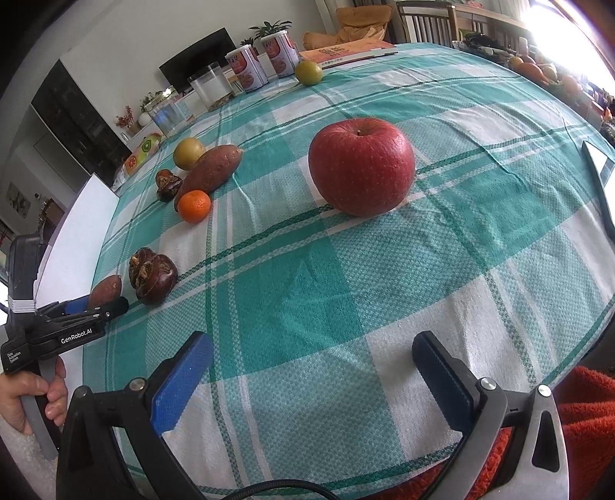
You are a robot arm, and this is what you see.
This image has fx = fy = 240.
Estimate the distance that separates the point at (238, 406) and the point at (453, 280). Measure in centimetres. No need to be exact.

14 cm.

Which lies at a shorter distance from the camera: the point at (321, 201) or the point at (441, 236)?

The point at (441, 236).

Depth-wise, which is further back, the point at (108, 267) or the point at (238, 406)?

The point at (108, 267).

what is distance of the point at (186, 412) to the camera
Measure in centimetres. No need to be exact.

12 cm.

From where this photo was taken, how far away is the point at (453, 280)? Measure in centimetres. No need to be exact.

12 cm.

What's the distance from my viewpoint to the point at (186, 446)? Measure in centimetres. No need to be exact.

11 cm.

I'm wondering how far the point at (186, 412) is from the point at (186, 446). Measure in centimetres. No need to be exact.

3 cm.

